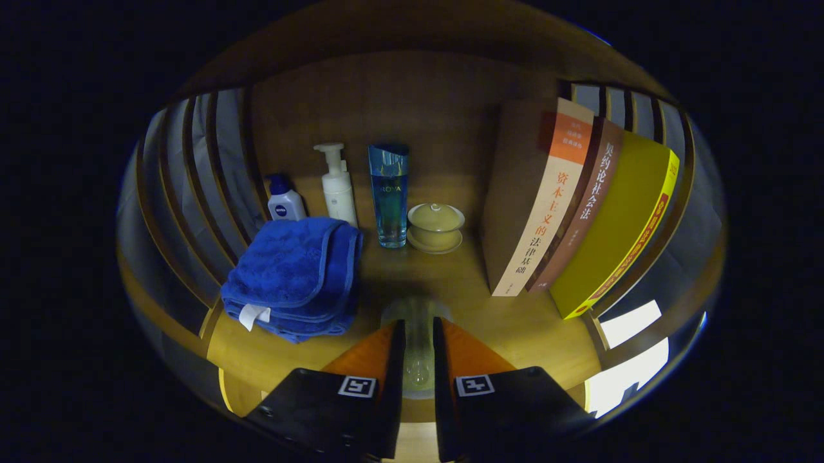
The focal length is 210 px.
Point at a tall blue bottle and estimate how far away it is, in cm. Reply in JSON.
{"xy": [389, 196], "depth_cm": 27.4}
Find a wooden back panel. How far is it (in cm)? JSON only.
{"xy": [400, 103], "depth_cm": 23.1}
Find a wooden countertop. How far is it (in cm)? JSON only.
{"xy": [514, 321], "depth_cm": 22.6}
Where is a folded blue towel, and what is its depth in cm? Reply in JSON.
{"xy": [292, 277], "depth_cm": 19.1}
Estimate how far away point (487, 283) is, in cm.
27.9
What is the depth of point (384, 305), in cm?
24.9
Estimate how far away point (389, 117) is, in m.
0.245
